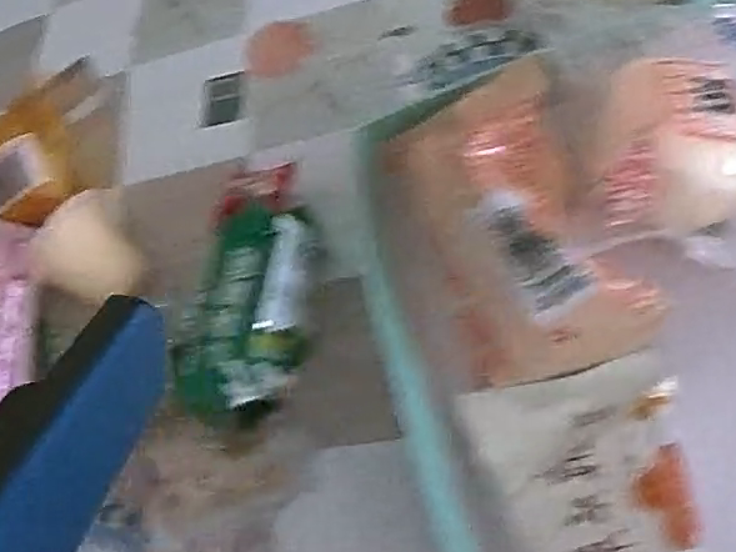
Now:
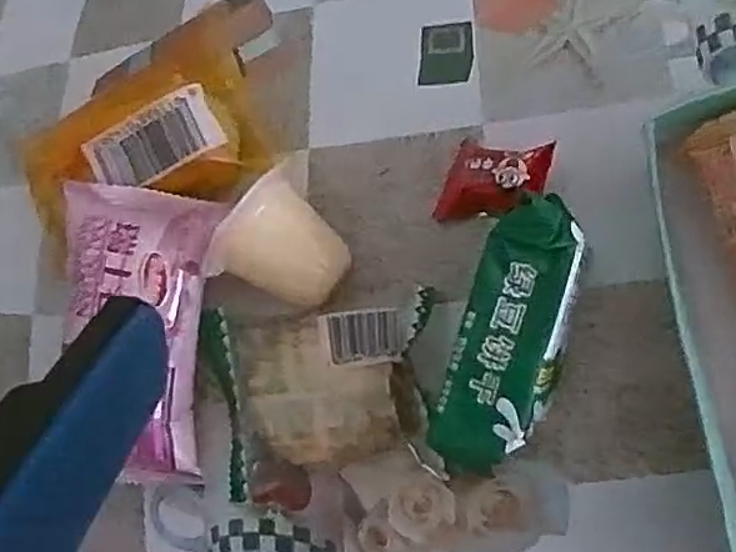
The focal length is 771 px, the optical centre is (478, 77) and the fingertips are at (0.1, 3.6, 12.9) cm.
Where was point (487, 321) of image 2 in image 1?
[215, 299]
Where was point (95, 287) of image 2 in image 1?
out of view
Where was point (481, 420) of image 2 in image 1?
[208, 380]
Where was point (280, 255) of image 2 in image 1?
[79, 264]
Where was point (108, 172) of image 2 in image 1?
out of view
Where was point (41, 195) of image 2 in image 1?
out of view
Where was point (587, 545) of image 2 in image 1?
[337, 503]
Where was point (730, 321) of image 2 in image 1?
[437, 297]
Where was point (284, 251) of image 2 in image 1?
[83, 261]
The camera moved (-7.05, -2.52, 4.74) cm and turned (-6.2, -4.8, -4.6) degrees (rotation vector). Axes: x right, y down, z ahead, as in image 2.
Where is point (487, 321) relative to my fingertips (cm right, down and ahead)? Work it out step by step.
Match in image 1: (215, 299)
Lens distortion: too large to triangulate
Depth by eye ≈ 19.5 cm
Right of the camera ≈ 0.2 cm
Down from the camera ≈ 6.4 cm
From the fingertips = (right, down, depth) - fingertips = (0.2, 6.4, 19.5) - (0.1, 3.6, 12.9) = (0.1, 2.8, 6.6) cm
Between the fingers? no
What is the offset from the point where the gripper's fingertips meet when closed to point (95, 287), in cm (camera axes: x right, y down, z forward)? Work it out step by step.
Match in image 1: out of view, so can't triangulate
Depth by eye ≈ 22.3 cm
Right of the camera ≈ -12.5 cm
Down from the camera ≈ 6.9 cm
From the fingertips = (right, down, depth) - fingertips = (-12.5, 6.9, 22.3) - (0.1, 3.6, 12.9) = (-12.6, 3.3, 9.4) cm
Between the fingers? no
